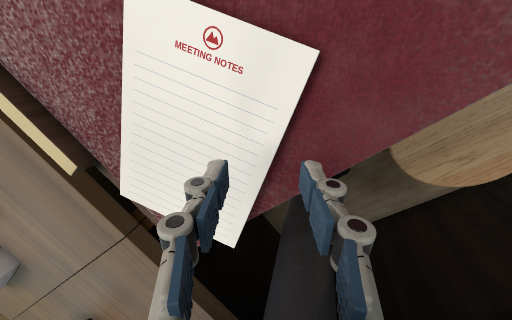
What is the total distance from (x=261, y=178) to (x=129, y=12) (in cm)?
16.5

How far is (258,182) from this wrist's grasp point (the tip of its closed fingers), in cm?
6.0

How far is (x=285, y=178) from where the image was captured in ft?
0.652

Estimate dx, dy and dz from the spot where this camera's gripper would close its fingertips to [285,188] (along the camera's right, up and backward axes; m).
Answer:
(0.022, -0.009, -0.064)

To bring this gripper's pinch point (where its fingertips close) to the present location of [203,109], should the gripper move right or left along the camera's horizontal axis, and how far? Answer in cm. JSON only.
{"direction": "left", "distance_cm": 4.9}

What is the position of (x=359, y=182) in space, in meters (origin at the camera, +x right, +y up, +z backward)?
(0.491, -0.107, -1.033)

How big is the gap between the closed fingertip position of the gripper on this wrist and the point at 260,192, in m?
0.075

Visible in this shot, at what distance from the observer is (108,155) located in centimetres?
24.4

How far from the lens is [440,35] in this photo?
5.14 inches

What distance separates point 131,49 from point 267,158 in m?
0.141

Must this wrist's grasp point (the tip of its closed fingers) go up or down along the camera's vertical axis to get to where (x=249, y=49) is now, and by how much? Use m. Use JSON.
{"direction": "up", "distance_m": 0.095}

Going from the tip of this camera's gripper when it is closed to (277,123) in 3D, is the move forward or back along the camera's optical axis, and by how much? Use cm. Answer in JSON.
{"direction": "forward", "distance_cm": 3.2}

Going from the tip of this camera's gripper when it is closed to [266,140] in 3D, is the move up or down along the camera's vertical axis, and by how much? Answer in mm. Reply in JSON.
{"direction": "up", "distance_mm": 33}

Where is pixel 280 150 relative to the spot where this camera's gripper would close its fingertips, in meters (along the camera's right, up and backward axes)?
(0.016, 0.026, -0.049)

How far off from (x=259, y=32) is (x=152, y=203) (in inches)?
8.13

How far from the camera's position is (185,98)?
18.2 centimetres

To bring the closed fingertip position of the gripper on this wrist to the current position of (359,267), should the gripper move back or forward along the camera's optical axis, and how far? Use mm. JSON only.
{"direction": "back", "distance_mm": 65}

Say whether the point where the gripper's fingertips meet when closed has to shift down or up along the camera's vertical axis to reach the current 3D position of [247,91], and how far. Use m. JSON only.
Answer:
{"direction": "up", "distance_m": 0.070}

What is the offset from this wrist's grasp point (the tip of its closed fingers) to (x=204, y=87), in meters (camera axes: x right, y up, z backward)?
(-0.046, 0.075, -0.034)

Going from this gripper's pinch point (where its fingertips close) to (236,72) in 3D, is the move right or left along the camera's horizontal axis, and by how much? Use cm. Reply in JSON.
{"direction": "left", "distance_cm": 2.0}
